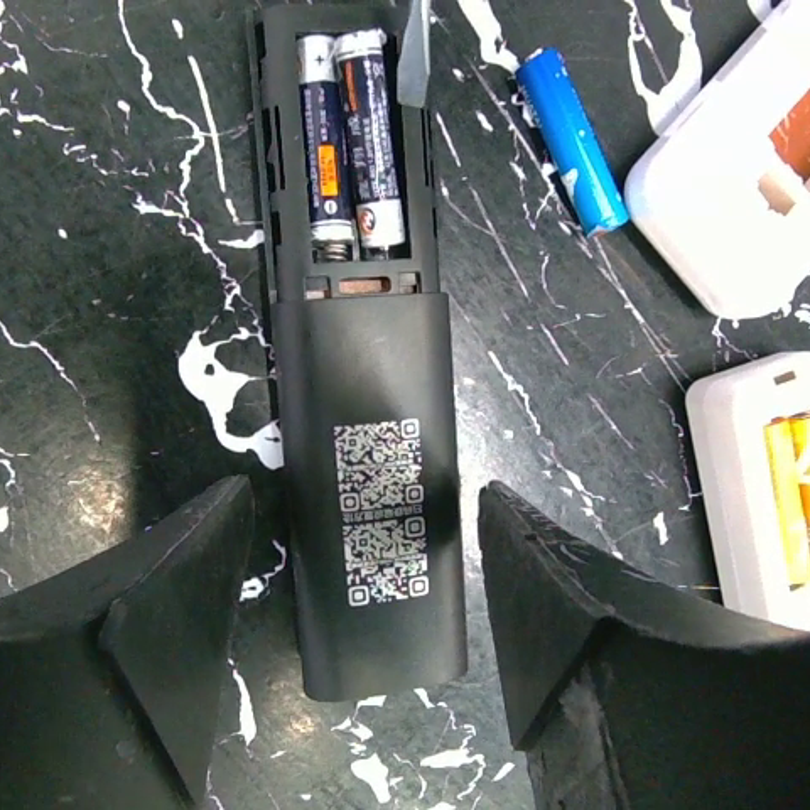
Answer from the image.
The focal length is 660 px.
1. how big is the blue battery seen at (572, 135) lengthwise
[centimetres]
4.3 cm
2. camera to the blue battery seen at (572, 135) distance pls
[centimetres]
15.0 cm
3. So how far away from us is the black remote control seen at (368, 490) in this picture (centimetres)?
14.2 cm
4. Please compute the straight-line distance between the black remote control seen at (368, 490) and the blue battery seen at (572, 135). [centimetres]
9.3 cm
